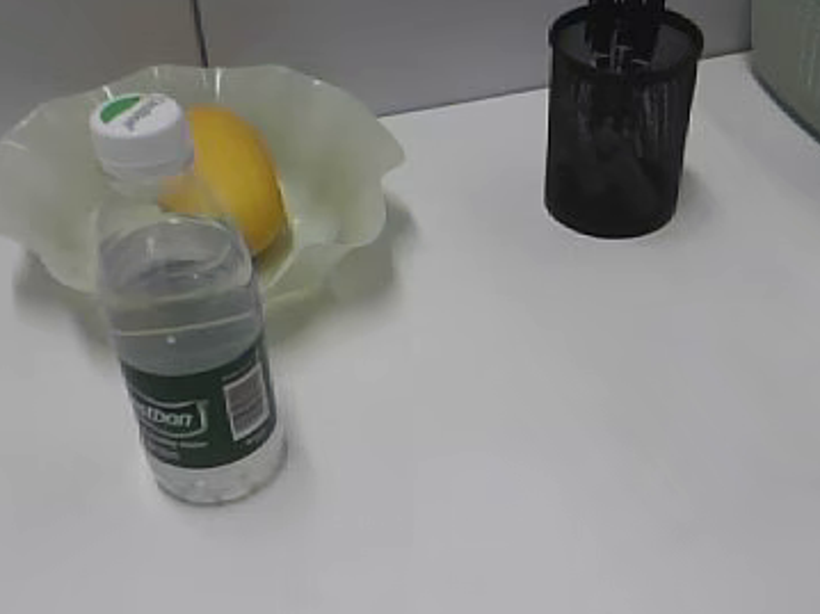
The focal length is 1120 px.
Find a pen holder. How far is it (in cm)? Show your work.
Pixel: (615, 108)
Endpoints: (549, 121), (686, 123)
Span in pixels = √((686 - 549)² + (123 - 121)²) = 137 px
Real span ≈ 7.3 cm
Depth = focal length · real span / span in pixels = 1120 · 7.3 / 137 = 59.7 cm
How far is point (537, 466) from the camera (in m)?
0.505
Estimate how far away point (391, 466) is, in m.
0.503
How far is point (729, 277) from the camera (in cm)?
60.8
